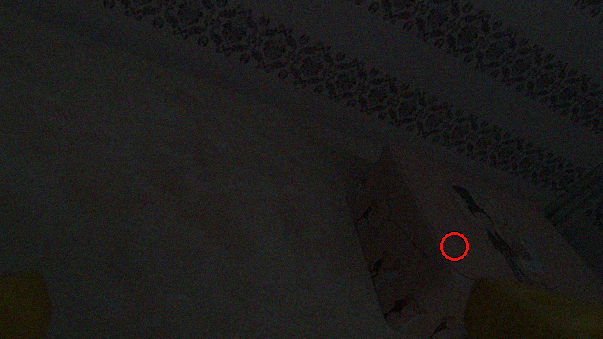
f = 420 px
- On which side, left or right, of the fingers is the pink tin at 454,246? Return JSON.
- {"answer": "right"}
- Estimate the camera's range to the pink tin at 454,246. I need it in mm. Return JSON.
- {"answer_mm": 360}
